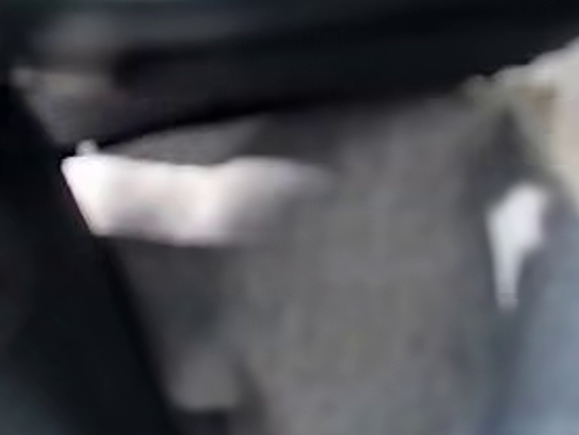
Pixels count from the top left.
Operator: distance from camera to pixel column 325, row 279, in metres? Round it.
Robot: 0.07 m
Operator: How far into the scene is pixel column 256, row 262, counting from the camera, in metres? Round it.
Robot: 0.07 m
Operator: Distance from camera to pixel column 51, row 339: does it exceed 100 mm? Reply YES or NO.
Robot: NO
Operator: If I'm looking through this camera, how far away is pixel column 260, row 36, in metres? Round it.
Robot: 0.06 m
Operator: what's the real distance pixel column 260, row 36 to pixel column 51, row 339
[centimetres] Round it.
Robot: 4 cm
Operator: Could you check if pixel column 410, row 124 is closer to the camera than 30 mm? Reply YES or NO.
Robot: NO
